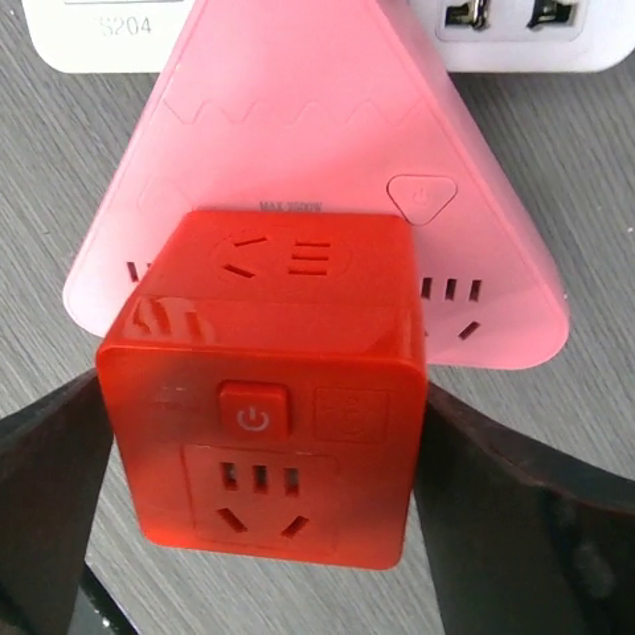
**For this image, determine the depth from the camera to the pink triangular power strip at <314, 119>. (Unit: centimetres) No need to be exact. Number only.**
13

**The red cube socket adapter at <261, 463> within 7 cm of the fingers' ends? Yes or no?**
yes

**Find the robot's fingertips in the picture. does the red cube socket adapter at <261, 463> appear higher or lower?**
lower

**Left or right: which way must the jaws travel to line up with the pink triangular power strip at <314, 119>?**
right

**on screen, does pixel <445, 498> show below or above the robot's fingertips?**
below

